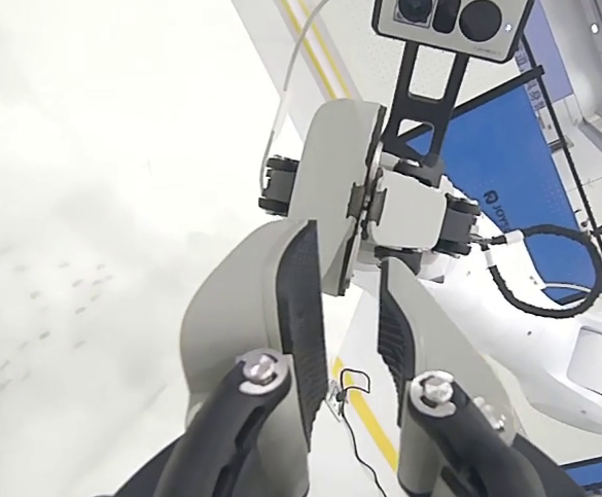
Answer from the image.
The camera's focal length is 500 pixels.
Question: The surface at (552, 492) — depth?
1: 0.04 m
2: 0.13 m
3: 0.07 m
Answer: 3: 0.07 m

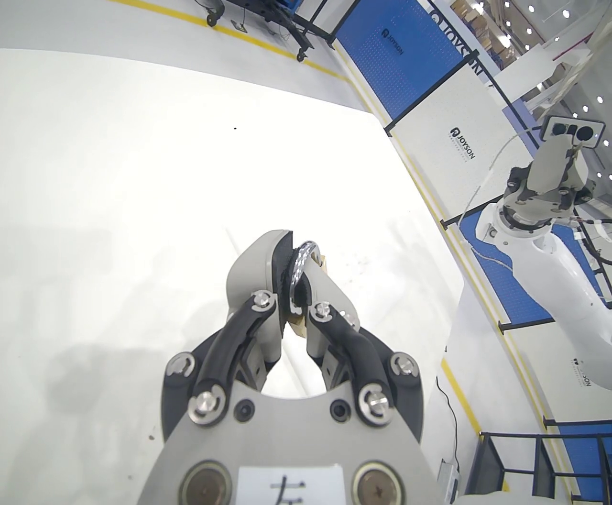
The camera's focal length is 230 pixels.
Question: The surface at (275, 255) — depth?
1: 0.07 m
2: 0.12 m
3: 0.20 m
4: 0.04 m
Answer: 2: 0.12 m

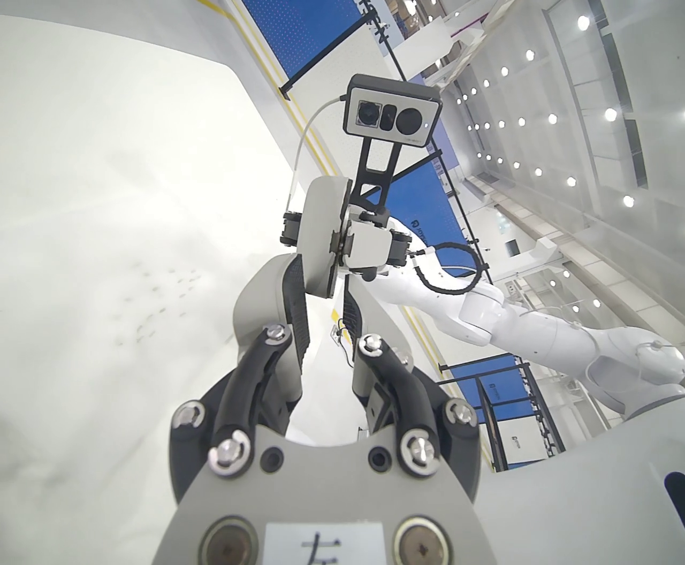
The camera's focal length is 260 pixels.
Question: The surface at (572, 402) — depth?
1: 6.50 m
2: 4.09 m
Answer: 2: 4.09 m

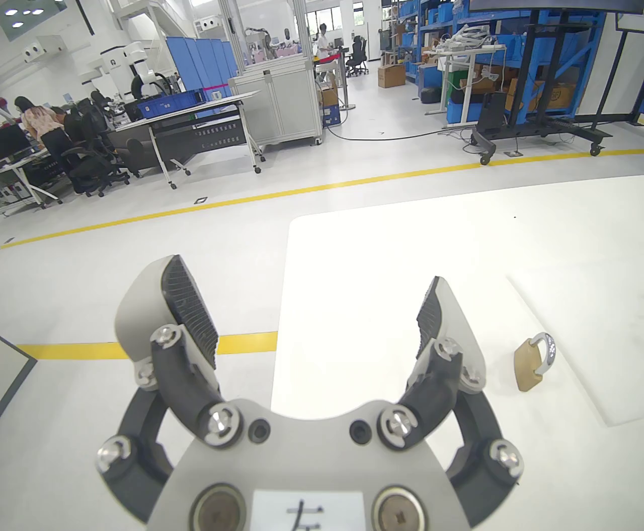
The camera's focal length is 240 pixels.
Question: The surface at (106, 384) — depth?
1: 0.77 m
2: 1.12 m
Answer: 2: 1.12 m

